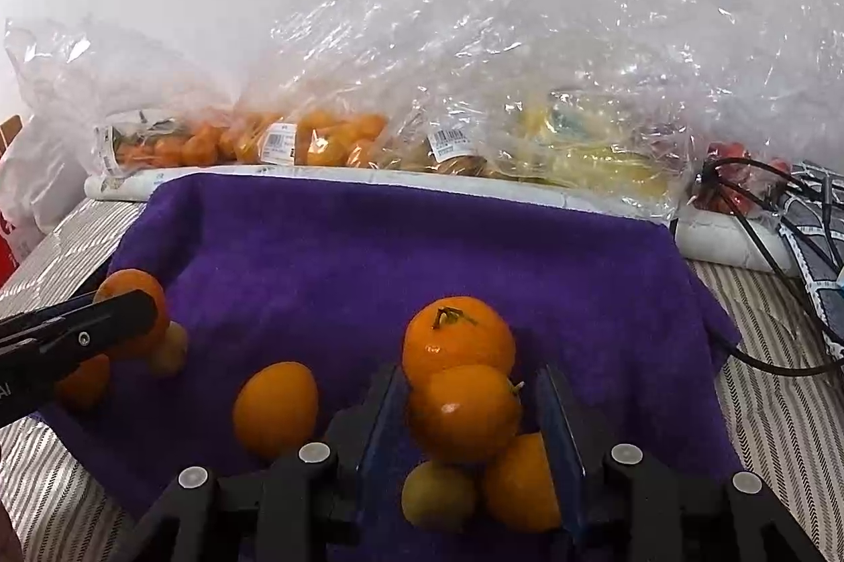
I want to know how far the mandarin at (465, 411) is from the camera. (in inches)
About 4.5 in
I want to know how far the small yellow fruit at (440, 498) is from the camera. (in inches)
About 4.5 in
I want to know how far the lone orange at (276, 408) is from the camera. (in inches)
About 5.1 in
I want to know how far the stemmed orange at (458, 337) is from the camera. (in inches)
About 5.7 in
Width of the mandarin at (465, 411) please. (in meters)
About 0.034 m
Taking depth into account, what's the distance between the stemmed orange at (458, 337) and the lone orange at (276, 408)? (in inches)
About 2.8 in
